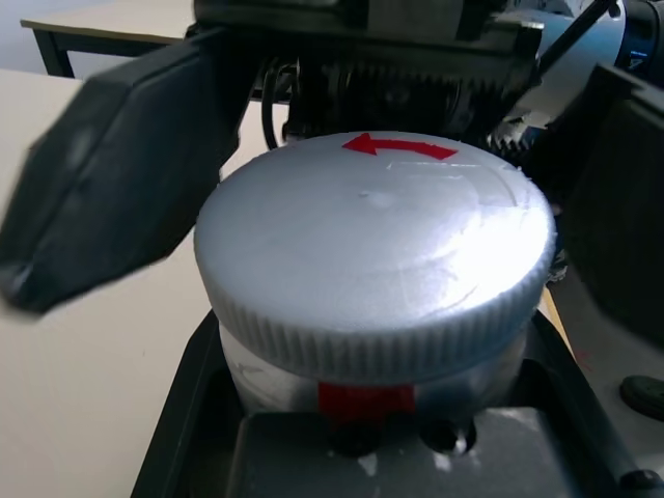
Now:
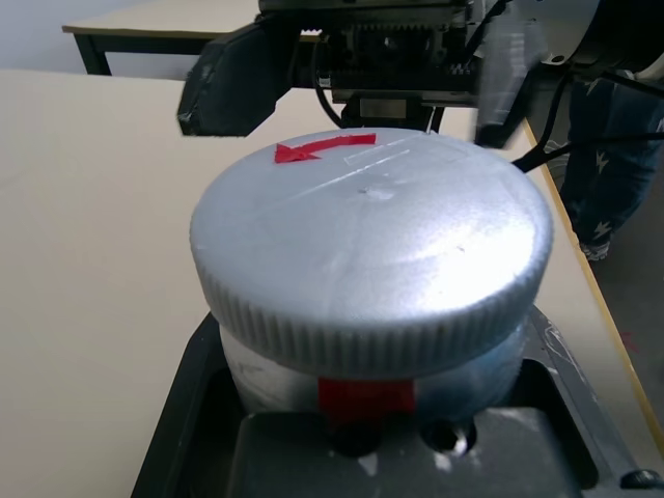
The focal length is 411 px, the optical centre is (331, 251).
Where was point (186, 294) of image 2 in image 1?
[140, 324]
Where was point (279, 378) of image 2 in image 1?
on the gripper
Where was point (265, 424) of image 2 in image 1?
on the gripper
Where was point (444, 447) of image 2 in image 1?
on the gripper
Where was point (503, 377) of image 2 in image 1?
on the gripper
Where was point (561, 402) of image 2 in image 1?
on the gripper
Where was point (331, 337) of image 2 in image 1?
on the gripper
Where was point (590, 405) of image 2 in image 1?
on the gripper
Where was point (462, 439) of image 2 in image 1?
on the gripper
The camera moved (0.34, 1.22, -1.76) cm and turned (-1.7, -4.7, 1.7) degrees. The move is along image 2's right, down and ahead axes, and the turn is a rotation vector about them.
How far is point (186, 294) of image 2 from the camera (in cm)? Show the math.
Match in image 1: (140, 324)
Lens distortion: small
Without the rotation = (140, 324) rotated by (1.7, 4.7, -1.7) degrees = (182, 314)
Shift in y = 314 - 294 = 20 px
Pixels from centre = 314 - 251 = 63 px
Depth = (focal length · move down - pixels from centre · move ahead) / shift = (411 · 1.22 - 63 · (-1.76)) / 20 = (501.42 - (-110.88)) / 20 = 612.3 / 20 = 30.6 cm
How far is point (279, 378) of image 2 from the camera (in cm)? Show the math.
Match in image 1: it moves with the camera, so can't triangulate
Depth by eye ≈ 6.6 cm
